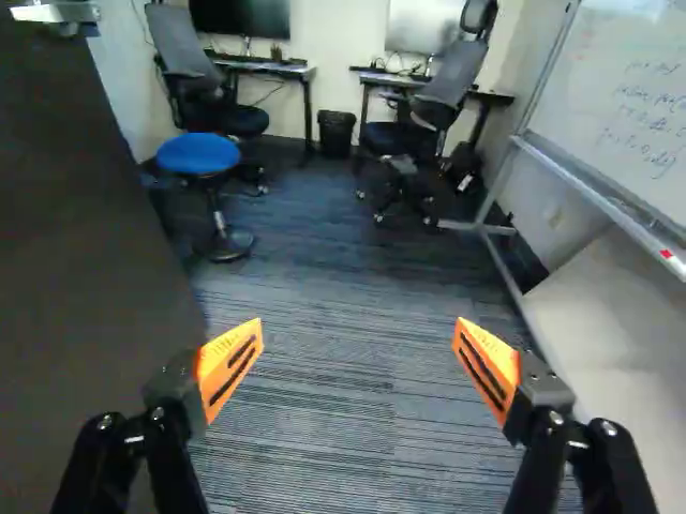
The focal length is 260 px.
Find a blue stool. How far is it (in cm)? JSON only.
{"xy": [198, 154], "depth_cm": 106.6}
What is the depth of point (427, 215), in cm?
188.7
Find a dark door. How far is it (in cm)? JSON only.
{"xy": [87, 269], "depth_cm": 46.8}
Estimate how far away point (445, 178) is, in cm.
257.9
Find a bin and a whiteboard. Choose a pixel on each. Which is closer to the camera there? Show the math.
Bin: at (337, 133), depth: about 252.5 cm
Whiteboard: at (634, 106), depth: about 75.4 cm
Comparison: 75.4 < 252.5
Closer: whiteboard
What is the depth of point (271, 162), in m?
2.469
